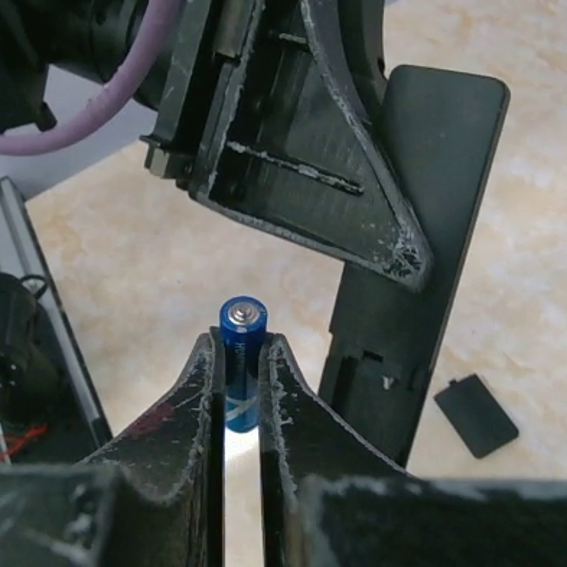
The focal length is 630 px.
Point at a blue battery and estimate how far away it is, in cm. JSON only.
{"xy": [244, 315], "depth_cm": 13.5}
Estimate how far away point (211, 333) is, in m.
0.142
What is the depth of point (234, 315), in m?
0.135
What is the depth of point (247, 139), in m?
0.212
